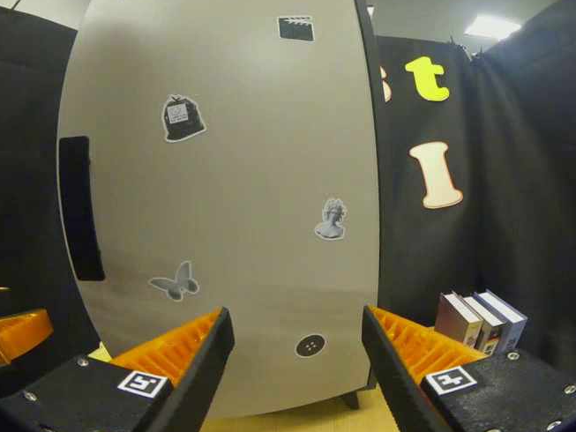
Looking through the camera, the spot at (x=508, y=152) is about 0.780 meters away.
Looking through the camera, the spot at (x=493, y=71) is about 0.794 meters away.
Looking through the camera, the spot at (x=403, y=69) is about 1.111 meters away.
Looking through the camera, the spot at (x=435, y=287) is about 1.017 meters away.
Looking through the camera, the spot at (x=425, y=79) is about 1.101 meters away.
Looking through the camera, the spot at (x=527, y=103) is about 0.646 meters away.
